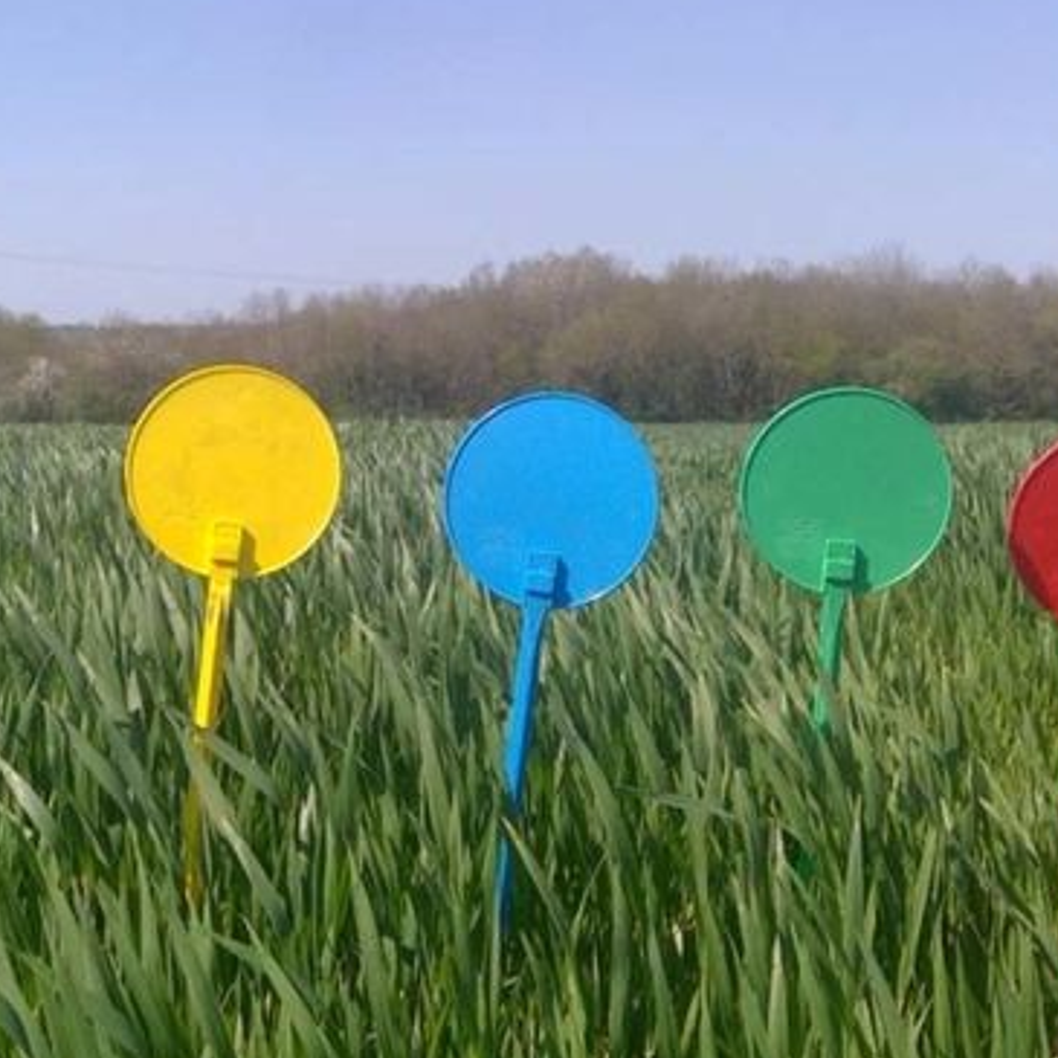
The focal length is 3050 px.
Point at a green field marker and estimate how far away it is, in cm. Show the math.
Position in the image: (844, 505)
Endpoints: (818, 729), (859, 389)
Size in the image = sqrt((859 - 818)^2 + (729 - 389)^2) = 342 px
True size: about 20.4 cm
Depth = focal length * true size / size in the image = 3050 * 20.4 / 342 = 181.9 cm
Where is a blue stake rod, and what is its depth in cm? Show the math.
Position in the image: (523, 705)
Endpoints: (497, 917), (543, 555)
Size in the image = sqrt((543 - 497)^2 + (917 - 555)^2) = 365 px
True size: about 21.3 cm
Depth = focal length * true size / size in the image = 3050 * 21.3 / 365 = 178.0 cm
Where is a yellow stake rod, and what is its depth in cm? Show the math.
Position in the image: (210, 676)
Endpoints: (186, 900), (227, 523)
Size in the image = sqrt((227 - 186)^2 + (900 - 523)^2) = 379 px
True size: about 22.3 cm
Depth = focal length * true size / size in the image = 3050 * 22.3 / 379 = 179.5 cm
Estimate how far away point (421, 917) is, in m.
1.57
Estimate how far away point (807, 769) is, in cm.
172.5
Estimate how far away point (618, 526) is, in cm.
178.5
